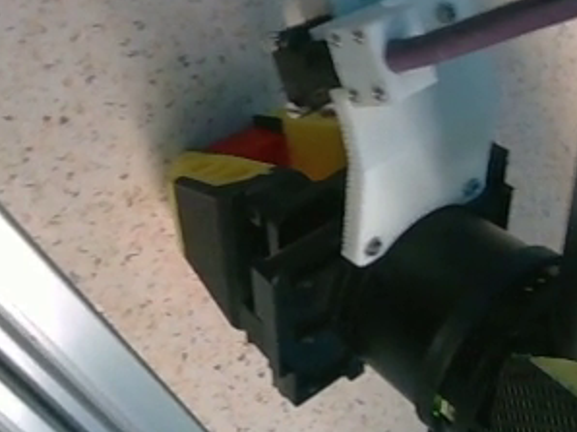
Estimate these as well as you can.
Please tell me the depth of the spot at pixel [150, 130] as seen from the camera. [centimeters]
28.6
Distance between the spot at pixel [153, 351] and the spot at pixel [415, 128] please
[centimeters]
16.6
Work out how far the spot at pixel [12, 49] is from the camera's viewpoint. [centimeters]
24.3
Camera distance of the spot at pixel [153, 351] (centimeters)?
32.0
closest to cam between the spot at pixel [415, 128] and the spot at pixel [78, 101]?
spot at pixel [415, 128]
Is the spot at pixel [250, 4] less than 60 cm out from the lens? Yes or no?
Yes
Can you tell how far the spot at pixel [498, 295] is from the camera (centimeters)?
20.3
